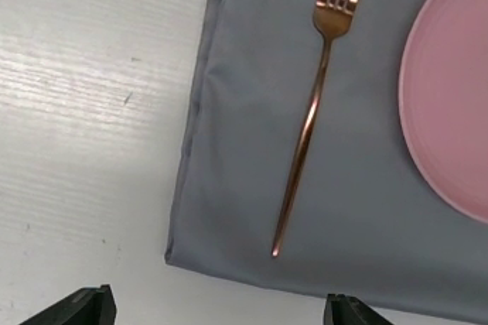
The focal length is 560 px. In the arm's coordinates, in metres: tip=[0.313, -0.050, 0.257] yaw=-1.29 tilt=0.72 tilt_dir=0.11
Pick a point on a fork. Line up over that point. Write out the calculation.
Fork: at (335, 13)
Going straight down, the gripper lands at: (179, 208)
Gap right in the image ≈ 0.105 m
Gap up in the image ≈ 0.130 m
Image right, in the arm's axes = (cos(yaw), sin(yaw)) = (cos(-1.29), sin(-1.29)) = (0.277, -0.961)
Image up, in the arm's axes = (-sin(yaw), cos(yaw)) = (0.961, 0.277)
Move = gap right * image right + gap up * image up = 0.105 * (0.277, -0.961) + 0.130 * (0.961, 0.277) = (0.154, -0.065) m
New position = tip + move = (0.313, -0.050) + (0.154, -0.065) = (0.467, -0.115) m
Length of the move = sqrt(0.154^2 + (-0.065)^2) = 0.167 m
Already lined up (within 0.02 m)? 0.167 >= 0.02, so no
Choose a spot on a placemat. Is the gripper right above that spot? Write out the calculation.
Placemat: at (379, 253)
Going straight down, the gripper lands at: (179, 208)
Gap right in the image ≈ 0.146 m
Gap up in the image ≈ -0.036 m
Image right, in the arm's axes = (cos(yaw), sin(yaw)) = (cos(-1.29), sin(-1.29)) = (0.277, -0.961)
Image up, in the arm's axes = (-sin(yaw), cos(yaw)) = (0.961, 0.277)
Move = gap right * image right + gap up * image up = 0.146 * (0.277, -0.961) + (-0.036) * (0.961, 0.277) = (0.006, -0.150) m
New position = tip + move = (0.313, -0.050) + (0.006, -0.150) = (0.319, -0.200) m
Length of the move = sqrt(0.006^2 + (-0.150)^2) = 0.150 m
Lined up (within 0.02 m)? 0.150 >= 0.02, so no
